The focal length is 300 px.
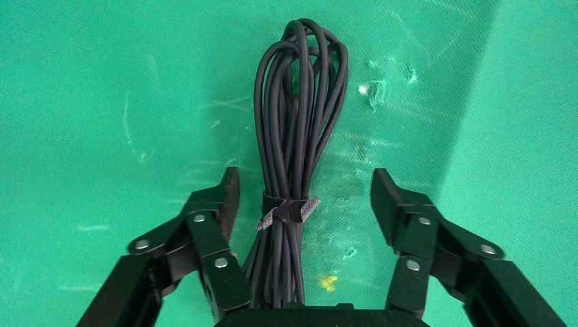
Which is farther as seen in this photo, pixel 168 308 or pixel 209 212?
pixel 168 308

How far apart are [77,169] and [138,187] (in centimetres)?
3.8

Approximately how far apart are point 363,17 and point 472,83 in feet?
0.226

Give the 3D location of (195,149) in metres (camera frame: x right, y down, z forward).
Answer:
(-0.055, -0.010, 0.171)

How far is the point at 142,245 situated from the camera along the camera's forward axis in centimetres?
10.3

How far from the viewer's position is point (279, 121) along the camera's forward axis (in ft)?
0.487

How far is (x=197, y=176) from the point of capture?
6.85 inches

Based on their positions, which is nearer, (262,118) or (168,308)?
(262,118)

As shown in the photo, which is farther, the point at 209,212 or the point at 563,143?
the point at 563,143

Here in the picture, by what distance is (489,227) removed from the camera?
0.175m

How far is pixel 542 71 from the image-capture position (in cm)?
15.8

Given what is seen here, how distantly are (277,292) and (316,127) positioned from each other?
0.095 m

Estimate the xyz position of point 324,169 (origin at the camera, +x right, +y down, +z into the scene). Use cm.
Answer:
(2.0, 0.1, 17.2)

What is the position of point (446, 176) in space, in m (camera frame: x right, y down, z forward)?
(0.090, 0.005, 0.170)

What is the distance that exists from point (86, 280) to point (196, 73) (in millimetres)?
150

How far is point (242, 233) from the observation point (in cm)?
18.0

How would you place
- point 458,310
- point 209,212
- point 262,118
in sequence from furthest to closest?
point 458,310
point 262,118
point 209,212

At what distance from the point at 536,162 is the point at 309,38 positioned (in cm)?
14.6

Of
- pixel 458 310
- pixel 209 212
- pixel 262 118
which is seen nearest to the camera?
pixel 209 212

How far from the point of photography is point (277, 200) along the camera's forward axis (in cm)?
15.2

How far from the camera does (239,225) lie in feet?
0.589

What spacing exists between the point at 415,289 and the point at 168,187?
5.67 inches

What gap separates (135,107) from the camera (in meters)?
0.168
